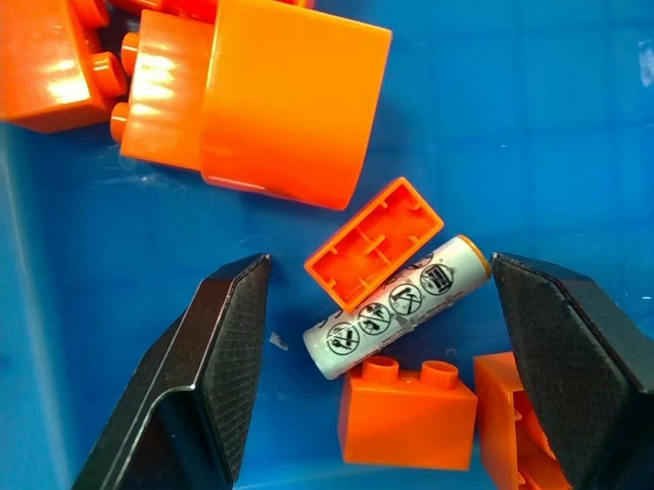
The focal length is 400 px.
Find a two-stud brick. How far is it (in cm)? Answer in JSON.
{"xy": [410, 414], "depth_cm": 9.8}
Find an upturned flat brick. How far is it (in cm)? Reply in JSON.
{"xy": [372, 243], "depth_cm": 9.9}
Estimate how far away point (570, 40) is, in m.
0.110
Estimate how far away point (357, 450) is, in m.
0.097
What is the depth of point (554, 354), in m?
0.074
